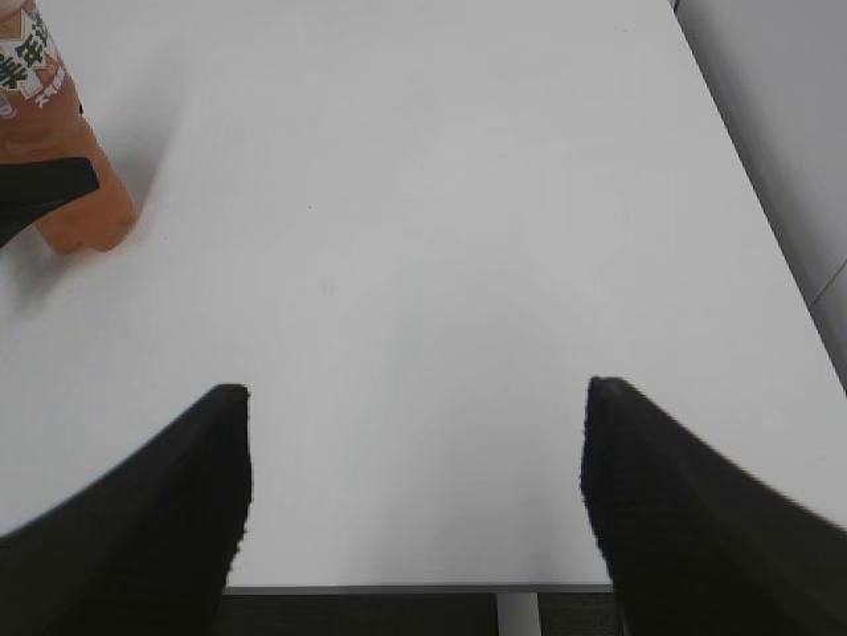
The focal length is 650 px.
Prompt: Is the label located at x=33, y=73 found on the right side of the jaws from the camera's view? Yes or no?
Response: No.

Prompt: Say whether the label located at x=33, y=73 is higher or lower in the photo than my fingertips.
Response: Higher.

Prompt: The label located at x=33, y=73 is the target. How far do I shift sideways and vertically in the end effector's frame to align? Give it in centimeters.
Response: 20.4 cm to the left, then 3.5 cm up.

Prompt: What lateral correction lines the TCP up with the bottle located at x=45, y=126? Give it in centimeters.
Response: 20.9 cm to the left.

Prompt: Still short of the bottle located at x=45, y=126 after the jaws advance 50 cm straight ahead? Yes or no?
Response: No.

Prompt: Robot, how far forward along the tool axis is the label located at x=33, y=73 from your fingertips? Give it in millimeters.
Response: 277 mm.

